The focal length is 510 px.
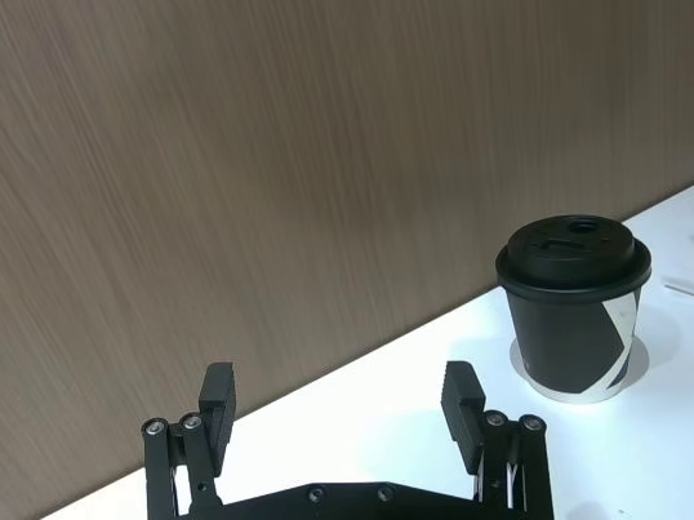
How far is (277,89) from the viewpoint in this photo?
1.172 feet

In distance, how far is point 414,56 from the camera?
1.313ft

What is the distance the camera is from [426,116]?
42.0 centimetres

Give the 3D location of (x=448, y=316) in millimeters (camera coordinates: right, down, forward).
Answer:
(95, 54, 483)

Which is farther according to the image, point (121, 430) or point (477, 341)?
point (477, 341)

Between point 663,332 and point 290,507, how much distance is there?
370 mm

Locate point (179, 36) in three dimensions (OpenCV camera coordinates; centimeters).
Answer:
(-10.6, -14.2, 31.9)

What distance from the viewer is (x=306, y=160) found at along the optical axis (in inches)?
15.00

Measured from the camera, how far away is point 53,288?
12.67 inches

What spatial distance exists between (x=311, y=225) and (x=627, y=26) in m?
0.366

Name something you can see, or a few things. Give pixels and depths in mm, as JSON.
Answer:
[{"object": "cup", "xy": [574, 312], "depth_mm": 301}]

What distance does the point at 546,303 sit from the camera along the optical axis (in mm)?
304

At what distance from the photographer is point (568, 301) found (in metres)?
0.296

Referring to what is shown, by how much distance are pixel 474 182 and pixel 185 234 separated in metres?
0.257

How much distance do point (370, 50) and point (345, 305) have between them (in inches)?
7.91

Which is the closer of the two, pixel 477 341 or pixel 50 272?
pixel 50 272

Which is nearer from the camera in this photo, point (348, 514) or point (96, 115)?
point (348, 514)

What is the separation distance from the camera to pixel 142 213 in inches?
13.23
